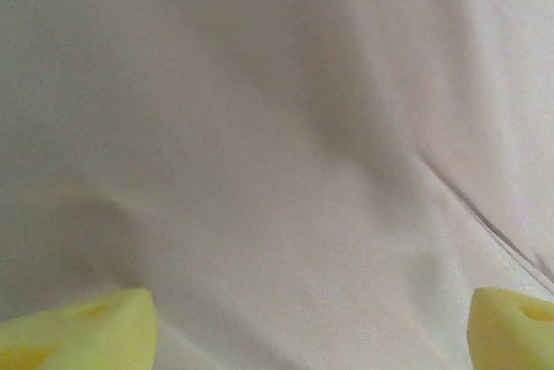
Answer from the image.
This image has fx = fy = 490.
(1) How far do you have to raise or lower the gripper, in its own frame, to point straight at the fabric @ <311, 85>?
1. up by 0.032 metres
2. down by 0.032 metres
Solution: 1.
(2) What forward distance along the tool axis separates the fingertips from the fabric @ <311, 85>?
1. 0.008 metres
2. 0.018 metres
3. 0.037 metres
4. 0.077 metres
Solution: 3.
